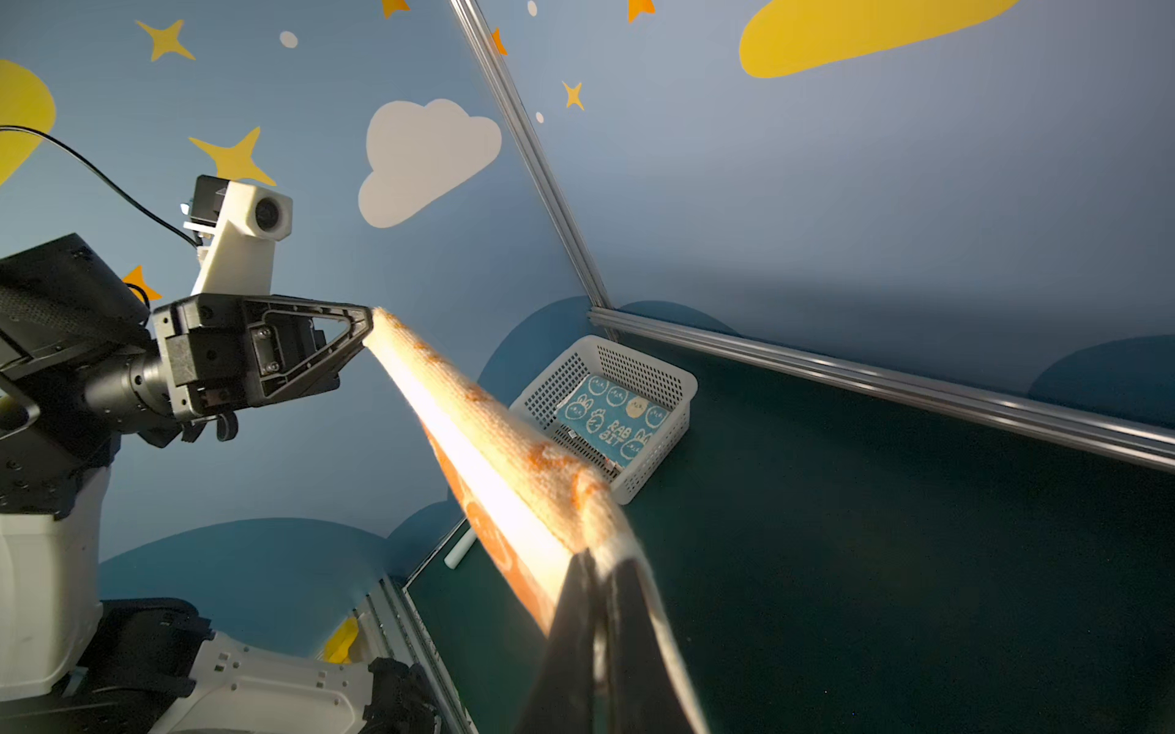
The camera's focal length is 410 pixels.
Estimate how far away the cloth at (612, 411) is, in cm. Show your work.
Actual size ≈ 13.3 cm
Edges: (588, 444), (629, 390)
Apparent size = √((629 - 588)² + (444 - 390)²) = 68 px
Distance from the camera = focal length · actual size / apparent size = 410 · 13.3 / 68 = 80.2 cm
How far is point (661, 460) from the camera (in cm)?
73.8
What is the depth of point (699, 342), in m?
0.855
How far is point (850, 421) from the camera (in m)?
0.663
